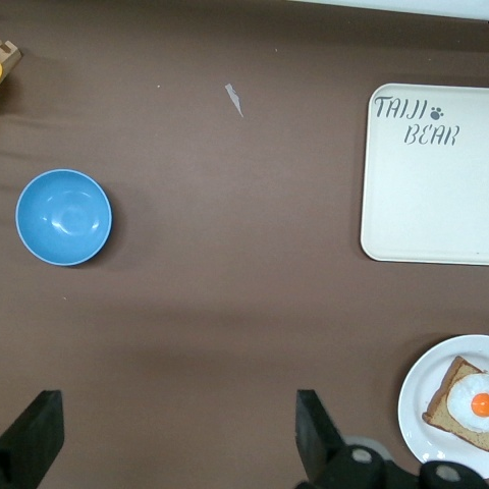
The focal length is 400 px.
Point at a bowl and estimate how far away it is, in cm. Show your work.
Location: (63, 214)
Edges: (15, 217), (111, 217)
Apparent span = 111 - 15 = 96 px
Actual span ≈ 13.2 cm
Depth = focal length * actual span / apparent span = 400 * 13.2 / 96 = 55.0 cm
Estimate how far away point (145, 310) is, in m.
0.608
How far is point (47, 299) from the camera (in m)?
0.607
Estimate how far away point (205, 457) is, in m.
0.618
